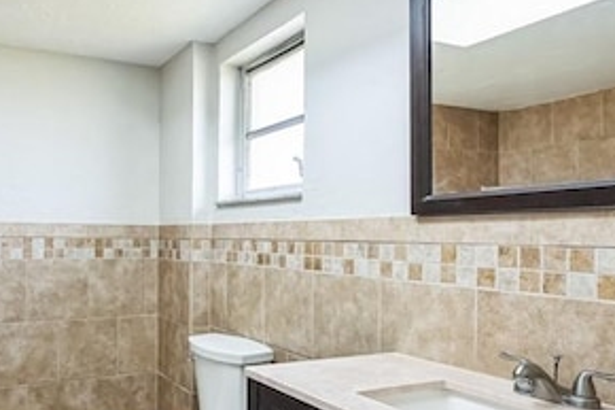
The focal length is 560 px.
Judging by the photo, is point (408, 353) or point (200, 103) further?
point (200, 103)

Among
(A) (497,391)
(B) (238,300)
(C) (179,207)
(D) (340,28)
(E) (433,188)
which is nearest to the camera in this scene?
(A) (497,391)

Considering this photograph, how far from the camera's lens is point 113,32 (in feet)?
8.04

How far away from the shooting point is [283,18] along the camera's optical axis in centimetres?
220

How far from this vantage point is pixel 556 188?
53.0 inches

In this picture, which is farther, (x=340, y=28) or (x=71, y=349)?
(x=71, y=349)

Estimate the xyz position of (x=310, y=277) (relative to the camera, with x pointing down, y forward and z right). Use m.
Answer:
(0.26, 1.99, -0.01)

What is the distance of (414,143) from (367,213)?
0.28 m

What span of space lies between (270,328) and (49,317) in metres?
1.19

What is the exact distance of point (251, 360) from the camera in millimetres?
2002

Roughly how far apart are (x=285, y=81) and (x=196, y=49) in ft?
1.78

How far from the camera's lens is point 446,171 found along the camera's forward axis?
1.58m

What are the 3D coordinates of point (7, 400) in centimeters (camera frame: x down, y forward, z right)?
(93, 238, -143)

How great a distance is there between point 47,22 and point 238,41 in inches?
32.8

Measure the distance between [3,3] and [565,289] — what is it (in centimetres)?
213

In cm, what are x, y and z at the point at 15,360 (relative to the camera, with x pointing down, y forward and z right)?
(75, 242, -140)

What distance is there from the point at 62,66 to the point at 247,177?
111 cm

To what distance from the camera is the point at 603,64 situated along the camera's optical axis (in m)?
1.34

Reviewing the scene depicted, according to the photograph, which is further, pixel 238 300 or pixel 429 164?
pixel 238 300

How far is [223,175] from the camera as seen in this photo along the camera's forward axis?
8.51 feet

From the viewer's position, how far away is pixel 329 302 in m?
1.90

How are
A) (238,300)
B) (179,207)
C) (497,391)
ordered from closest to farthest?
(497,391)
(238,300)
(179,207)

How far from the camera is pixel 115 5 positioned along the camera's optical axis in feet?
7.10
